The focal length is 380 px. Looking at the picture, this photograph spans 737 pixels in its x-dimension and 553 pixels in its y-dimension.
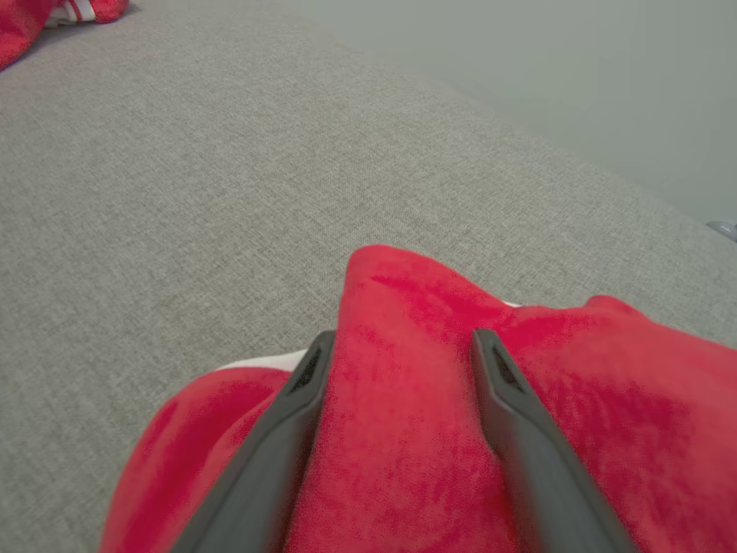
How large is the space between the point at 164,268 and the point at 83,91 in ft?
0.501

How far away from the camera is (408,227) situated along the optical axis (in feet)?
0.538

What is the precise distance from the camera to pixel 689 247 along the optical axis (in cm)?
17.3

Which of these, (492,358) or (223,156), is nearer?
(492,358)

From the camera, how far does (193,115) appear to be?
0.695ft

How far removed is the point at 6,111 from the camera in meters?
0.211

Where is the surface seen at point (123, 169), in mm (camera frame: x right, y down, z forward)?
(-109, -47, 180)

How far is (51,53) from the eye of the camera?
0.845 feet

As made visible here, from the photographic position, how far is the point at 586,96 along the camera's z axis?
0.455 meters

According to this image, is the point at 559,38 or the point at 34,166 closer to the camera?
the point at 34,166

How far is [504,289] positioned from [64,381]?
0.150m

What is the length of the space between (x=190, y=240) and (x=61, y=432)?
76mm

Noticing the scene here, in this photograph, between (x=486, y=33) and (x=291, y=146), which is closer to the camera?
(x=291, y=146)

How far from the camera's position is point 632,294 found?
0.148 meters

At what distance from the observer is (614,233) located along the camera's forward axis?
17.3cm

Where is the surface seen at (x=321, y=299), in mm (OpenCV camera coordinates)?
(-17, 8, 137)

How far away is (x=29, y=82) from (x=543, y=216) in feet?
0.965

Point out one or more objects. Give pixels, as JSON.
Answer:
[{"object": "crumpled red garment", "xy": [408, 460]}]
